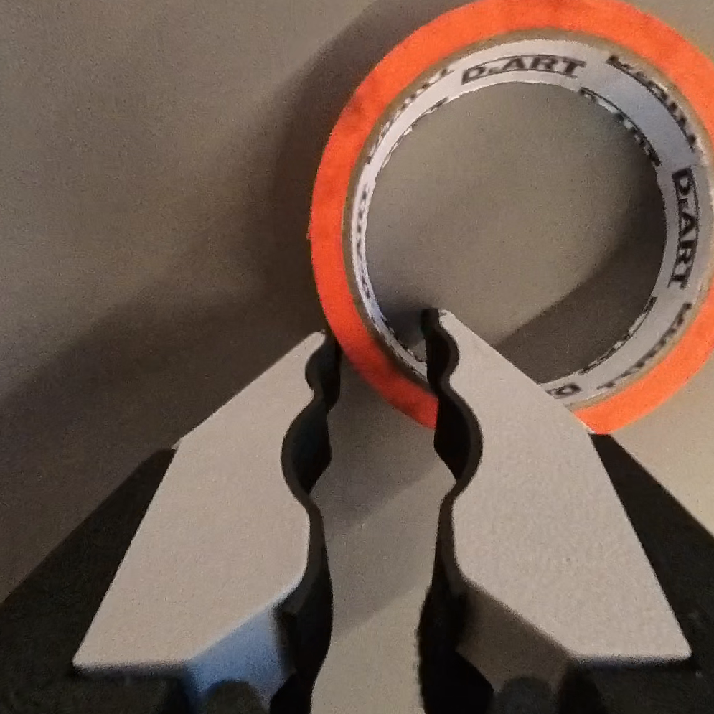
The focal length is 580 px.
Query: Quick one: the spot at pixel [540, 169] or the spot at pixel [55, 366], which is farther out from the camera?
Result: Between the spot at pixel [55, 366] and the spot at pixel [540, 169], the object deeper in the scene is the spot at pixel [55, 366].
Query: Tell me the distance from the camera to the spot at pixel [187, 68]. (in mm)
Result: From the lens, the spot at pixel [187, 68] is about 155 millimeters away.
Query: What's the camera's distance to the spot at pixel [372, 433] in mm?
Result: The spot at pixel [372, 433] is at a depth of 163 millimeters.
Query: Does the spot at pixel [710, 2] lie beyond 200 millimeters of the camera?
Result: No
